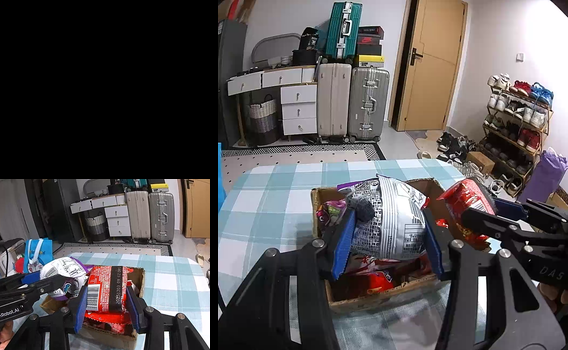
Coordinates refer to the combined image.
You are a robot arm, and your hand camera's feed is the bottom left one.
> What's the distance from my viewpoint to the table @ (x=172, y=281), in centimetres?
Roughly 34.7cm.
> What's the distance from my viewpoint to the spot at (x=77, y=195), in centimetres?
Roughly 236.9cm.
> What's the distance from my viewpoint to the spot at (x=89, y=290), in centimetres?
Roughly 12.4cm.
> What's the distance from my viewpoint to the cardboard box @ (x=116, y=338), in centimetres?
Roughly 15.4cm.
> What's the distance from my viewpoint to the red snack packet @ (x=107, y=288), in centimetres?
Roughly 12.1cm.
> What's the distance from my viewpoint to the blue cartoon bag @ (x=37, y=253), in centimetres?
Roughly 57.3cm.
